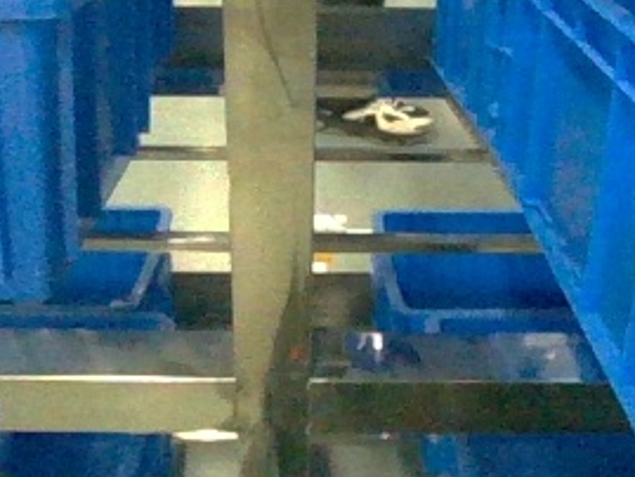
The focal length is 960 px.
Tell me how far it is between the spot at column 565, row 246 and the spot at column 586, row 345. (in millimetres) Leave out the unit.
65
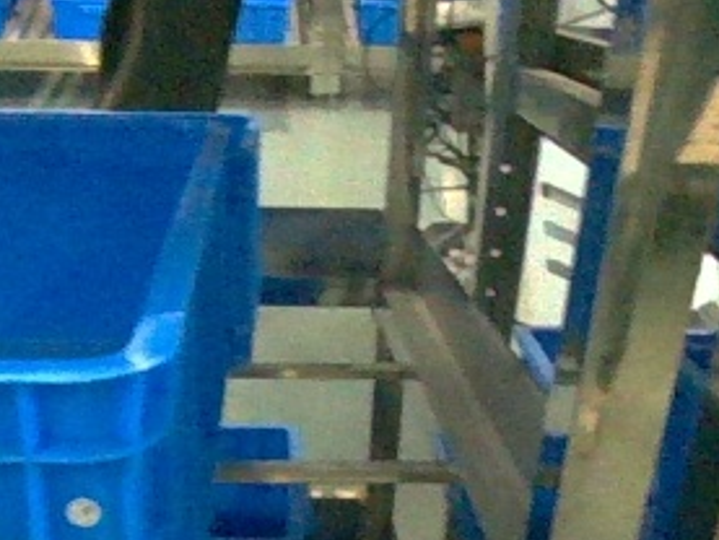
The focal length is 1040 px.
Tell me how far it is between the spot at column 523, row 6 and the spot at column 650, row 390. (in millimetres) Leave out the unit.
692
